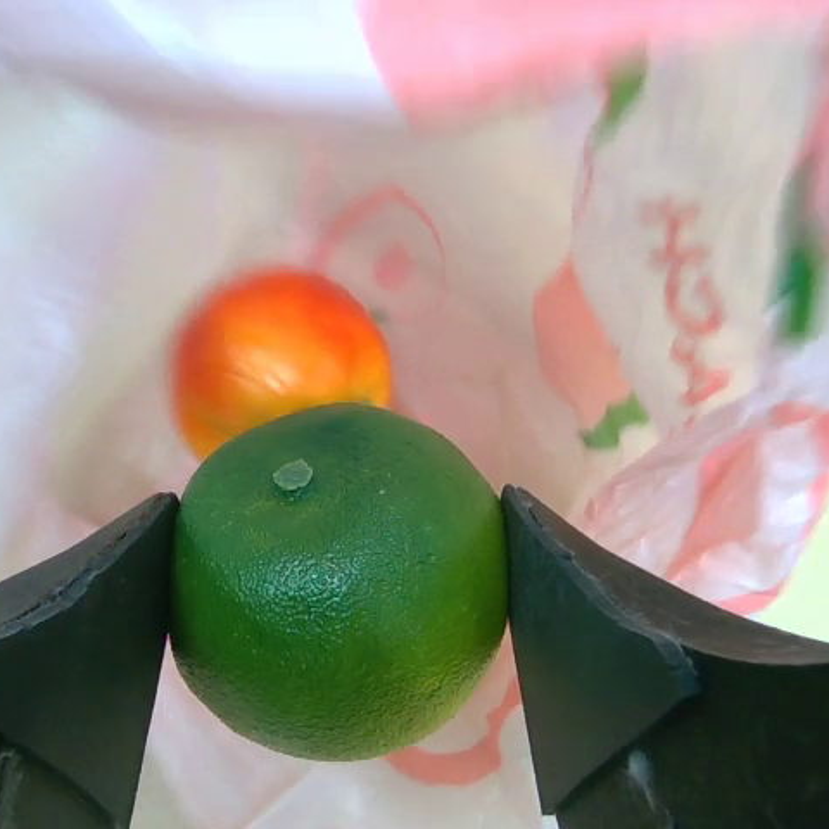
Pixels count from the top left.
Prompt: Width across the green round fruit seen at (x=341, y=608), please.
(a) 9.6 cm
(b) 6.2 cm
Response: (b)

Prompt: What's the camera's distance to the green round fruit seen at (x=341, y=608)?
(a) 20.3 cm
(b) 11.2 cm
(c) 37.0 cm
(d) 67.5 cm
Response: (b)

